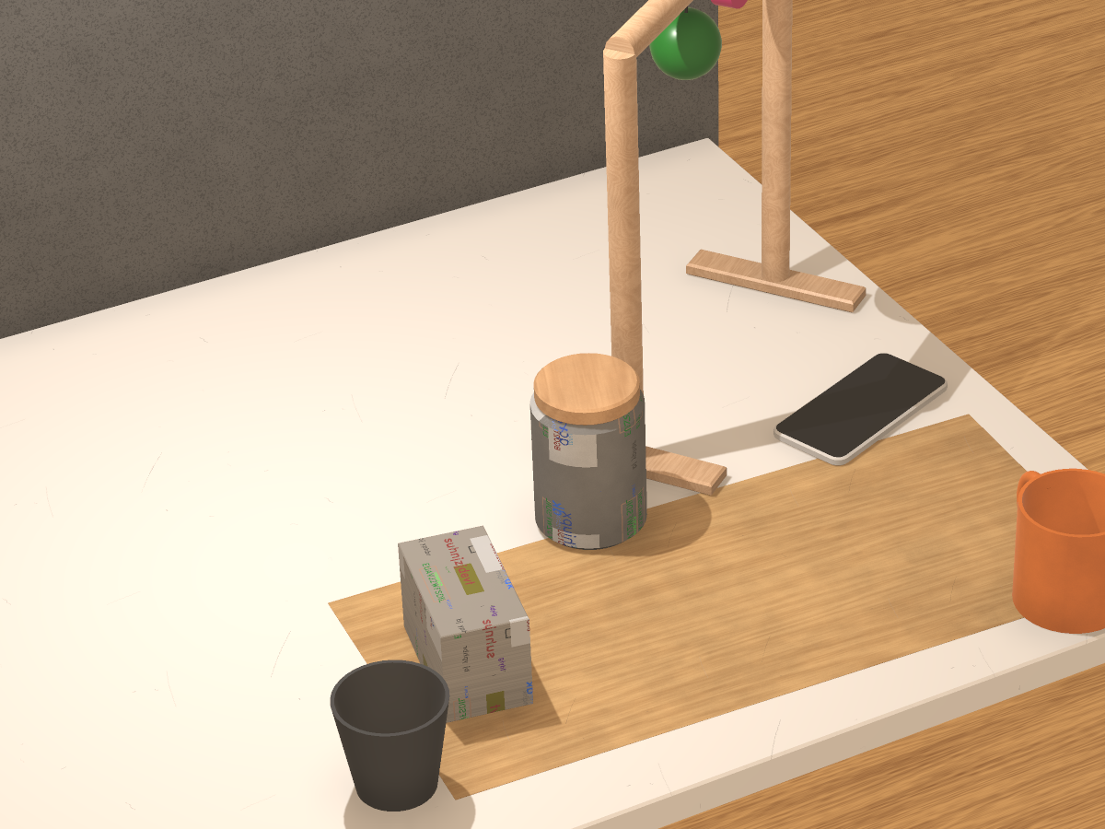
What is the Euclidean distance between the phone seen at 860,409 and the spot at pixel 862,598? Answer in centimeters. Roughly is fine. That's roughly 25 cm.
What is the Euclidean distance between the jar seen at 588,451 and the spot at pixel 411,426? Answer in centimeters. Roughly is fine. That's roughly 26 cm.
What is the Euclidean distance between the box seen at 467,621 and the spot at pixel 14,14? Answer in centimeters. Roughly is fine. That's roughly 70 cm.
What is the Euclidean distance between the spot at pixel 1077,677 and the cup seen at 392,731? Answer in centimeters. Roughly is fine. That's roughly 147 cm.
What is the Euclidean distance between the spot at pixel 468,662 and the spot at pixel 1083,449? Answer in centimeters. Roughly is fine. That's roughly 180 cm.
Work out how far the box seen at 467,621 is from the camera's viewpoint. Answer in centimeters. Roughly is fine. It's 229 cm away.
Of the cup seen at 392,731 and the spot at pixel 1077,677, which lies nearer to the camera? The cup seen at 392,731 is closer.
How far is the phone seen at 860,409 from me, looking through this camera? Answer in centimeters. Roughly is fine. The depth is 263 cm.
